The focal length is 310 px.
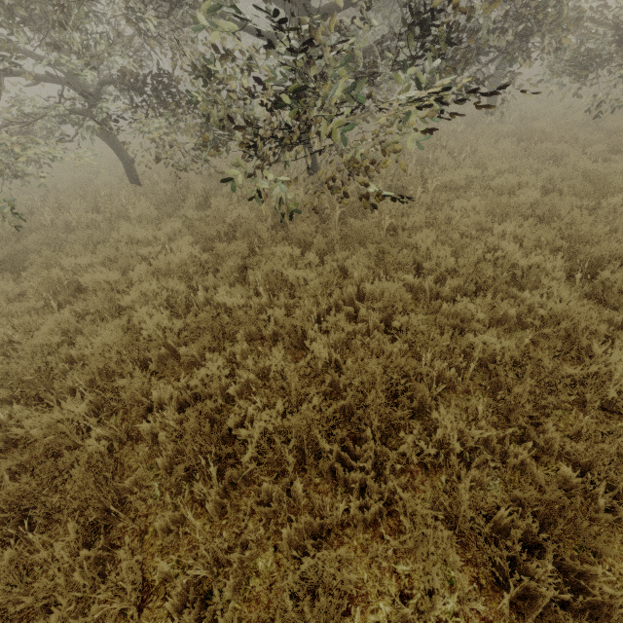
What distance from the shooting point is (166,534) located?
9.05 ft

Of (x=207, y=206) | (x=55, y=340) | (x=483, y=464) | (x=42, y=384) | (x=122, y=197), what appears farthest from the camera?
(x=122, y=197)

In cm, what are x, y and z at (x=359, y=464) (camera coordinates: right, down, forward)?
(45, 142, 288)

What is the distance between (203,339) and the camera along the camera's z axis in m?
4.22

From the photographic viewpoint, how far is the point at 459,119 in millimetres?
13336

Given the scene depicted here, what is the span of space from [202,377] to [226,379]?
0.93ft

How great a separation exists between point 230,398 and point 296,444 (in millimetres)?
1296

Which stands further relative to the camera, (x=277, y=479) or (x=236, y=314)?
(x=236, y=314)

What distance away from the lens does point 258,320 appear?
4.57 meters

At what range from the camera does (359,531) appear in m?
2.66

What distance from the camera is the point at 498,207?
6.16 m

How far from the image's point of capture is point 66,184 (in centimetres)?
1156

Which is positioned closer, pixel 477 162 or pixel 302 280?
pixel 302 280

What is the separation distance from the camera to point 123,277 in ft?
20.2

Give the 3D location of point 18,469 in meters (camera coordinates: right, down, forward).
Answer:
(-3.01, 1.63, 3.20)

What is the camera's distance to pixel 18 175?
7473mm

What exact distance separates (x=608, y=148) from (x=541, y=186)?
3570 mm

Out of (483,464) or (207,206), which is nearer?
(483,464)

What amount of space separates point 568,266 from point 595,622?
4.52m

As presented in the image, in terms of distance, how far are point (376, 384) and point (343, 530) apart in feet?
4.41

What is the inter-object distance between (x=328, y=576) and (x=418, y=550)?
74 centimetres

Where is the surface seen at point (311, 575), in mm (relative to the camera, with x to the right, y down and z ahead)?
(-4, 1904, 2244)

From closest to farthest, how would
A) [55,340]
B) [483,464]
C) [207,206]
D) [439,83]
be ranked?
1. [483,464]
2. [439,83]
3. [55,340]
4. [207,206]
